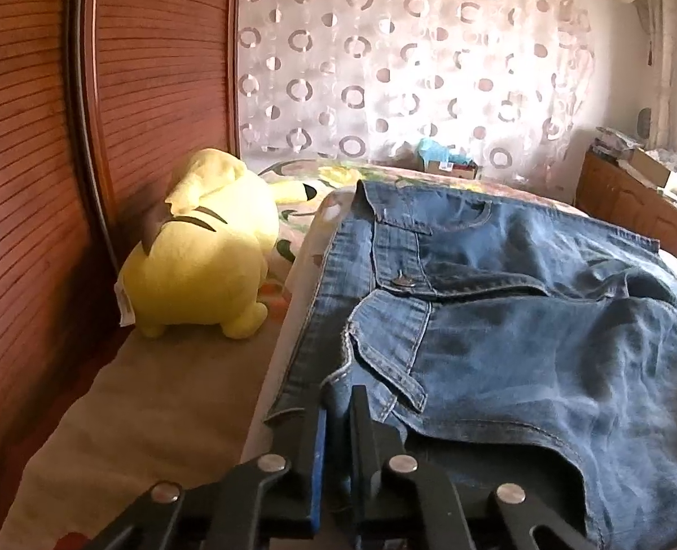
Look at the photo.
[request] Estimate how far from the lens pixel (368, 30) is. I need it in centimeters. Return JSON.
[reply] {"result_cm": 160.7}
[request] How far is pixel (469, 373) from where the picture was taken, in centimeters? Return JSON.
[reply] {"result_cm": 17.8}
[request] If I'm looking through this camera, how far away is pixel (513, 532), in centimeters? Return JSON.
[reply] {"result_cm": 4.7}
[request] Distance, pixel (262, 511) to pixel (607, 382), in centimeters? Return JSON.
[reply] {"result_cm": 20.8}
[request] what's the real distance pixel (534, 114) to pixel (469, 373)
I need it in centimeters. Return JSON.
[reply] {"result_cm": 217.8}
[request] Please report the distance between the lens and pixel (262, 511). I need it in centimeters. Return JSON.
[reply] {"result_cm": 6.0}
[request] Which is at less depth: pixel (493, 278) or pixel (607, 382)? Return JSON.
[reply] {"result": "pixel (607, 382)"}
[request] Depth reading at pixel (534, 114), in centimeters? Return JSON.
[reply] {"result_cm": 171.8}
